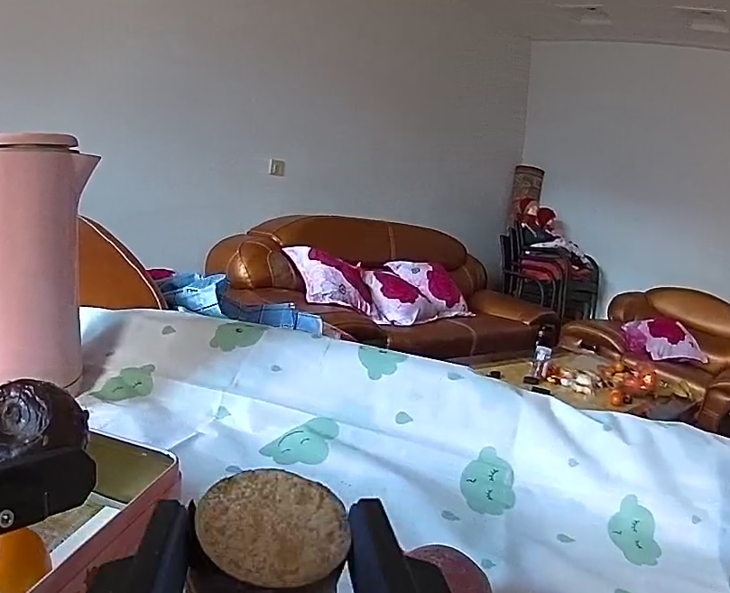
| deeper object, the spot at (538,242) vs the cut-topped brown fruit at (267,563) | The spot at (538,242). |
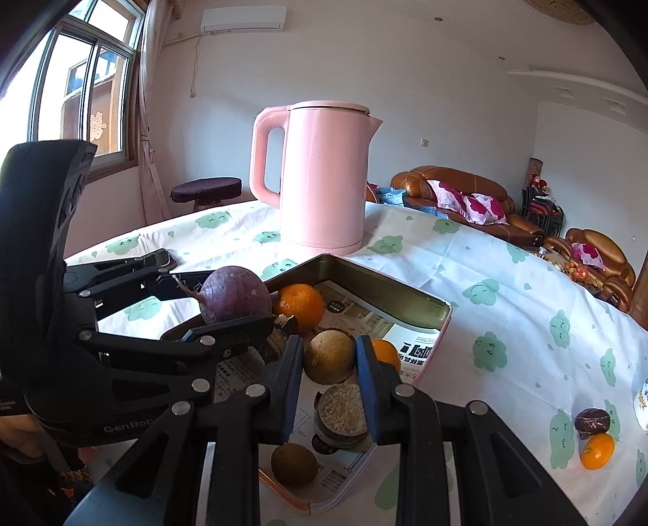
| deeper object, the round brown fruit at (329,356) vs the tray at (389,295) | The tray. |
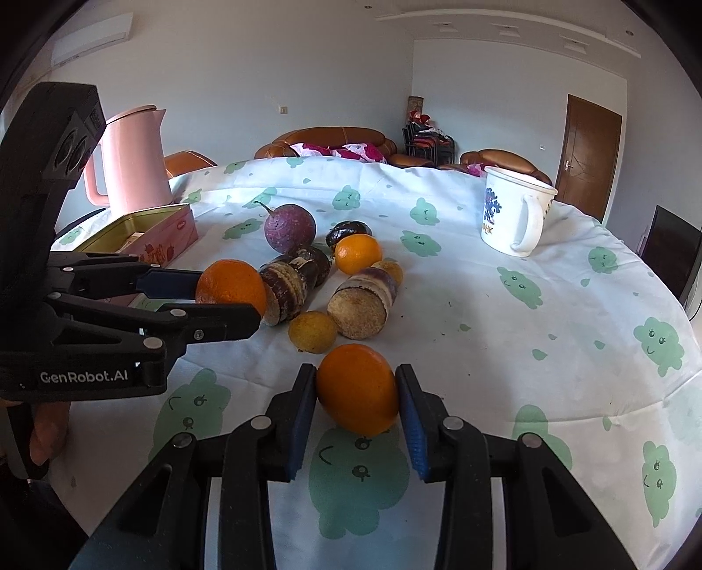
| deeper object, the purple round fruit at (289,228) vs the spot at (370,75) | The spot at (370,75). |
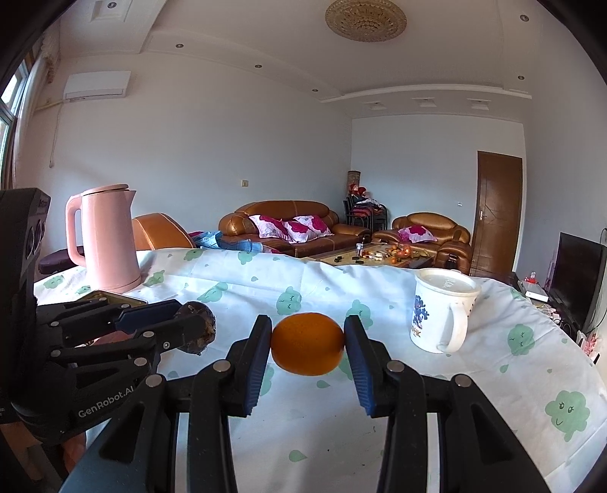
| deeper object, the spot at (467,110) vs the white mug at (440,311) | The spot at (467,110). |
